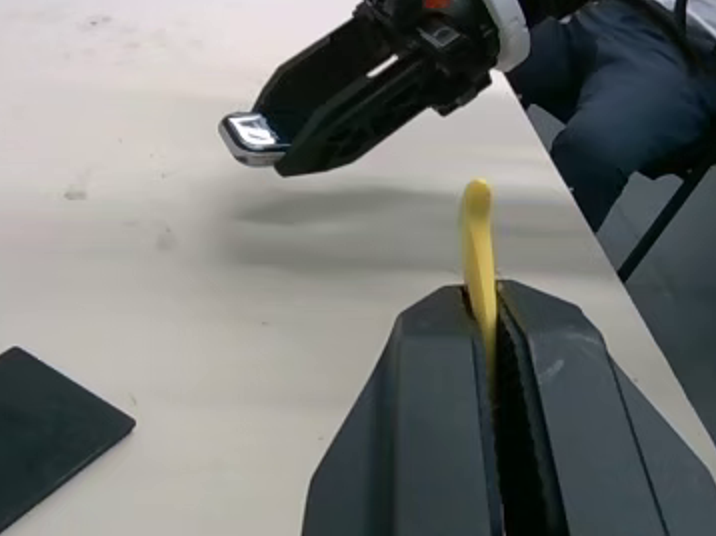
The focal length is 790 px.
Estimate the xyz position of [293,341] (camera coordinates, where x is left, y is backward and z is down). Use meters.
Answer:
(0.025, -0.306, 0.028)

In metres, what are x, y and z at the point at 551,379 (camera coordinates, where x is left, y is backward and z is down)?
(-0.018, -0.072, 0.010)

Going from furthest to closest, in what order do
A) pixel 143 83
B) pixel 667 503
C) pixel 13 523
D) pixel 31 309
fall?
pixel 143 83 > pixel 31 309 > pixel 13 523 > pixel 667 503

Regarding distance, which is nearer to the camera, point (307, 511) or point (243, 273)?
point (307, 511)

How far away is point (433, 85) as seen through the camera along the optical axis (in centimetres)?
32.7

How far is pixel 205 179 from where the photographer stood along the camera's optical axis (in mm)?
393

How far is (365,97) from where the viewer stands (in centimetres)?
32.0

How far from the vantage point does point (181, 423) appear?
0.886 feet

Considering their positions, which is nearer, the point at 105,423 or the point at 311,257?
the point at 105,423

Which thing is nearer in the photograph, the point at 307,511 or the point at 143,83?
the point at 307,511

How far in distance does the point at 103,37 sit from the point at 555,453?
52.9 cm

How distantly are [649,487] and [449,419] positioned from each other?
1.7 cm

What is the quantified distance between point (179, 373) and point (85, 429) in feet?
0.131

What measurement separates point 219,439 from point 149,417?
0.025 meters

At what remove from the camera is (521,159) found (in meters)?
0.461

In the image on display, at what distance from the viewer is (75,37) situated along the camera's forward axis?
524 mm

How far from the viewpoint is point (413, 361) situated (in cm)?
7.4

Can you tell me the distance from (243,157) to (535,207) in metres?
0.163

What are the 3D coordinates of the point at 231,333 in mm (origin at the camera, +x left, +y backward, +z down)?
(49, -307, 25)

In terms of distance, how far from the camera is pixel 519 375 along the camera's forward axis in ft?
0.245

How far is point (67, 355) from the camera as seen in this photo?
28.9 centimetres

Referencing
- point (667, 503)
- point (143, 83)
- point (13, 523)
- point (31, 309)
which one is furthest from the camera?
point (143, 83)
